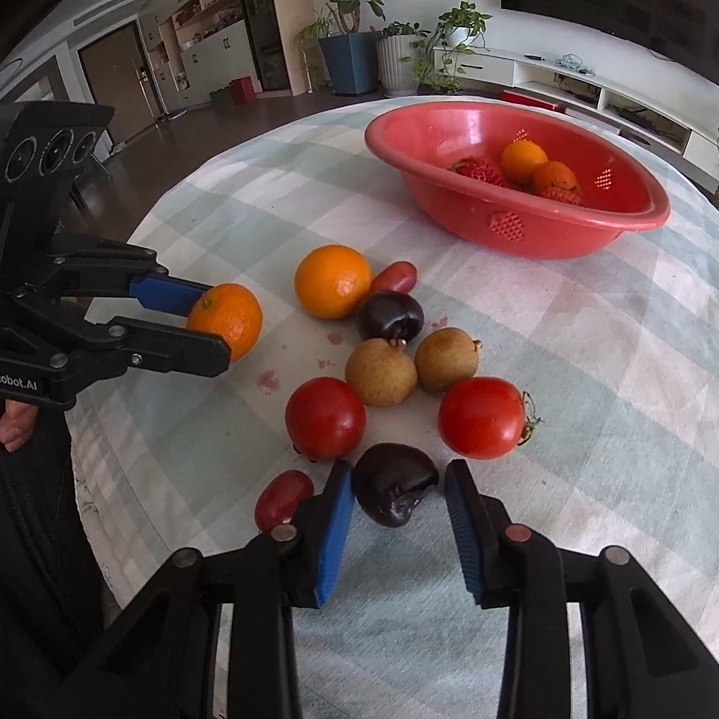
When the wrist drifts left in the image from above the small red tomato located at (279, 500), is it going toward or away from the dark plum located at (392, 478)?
Away from
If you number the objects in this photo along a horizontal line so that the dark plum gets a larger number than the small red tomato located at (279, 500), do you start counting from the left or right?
Left
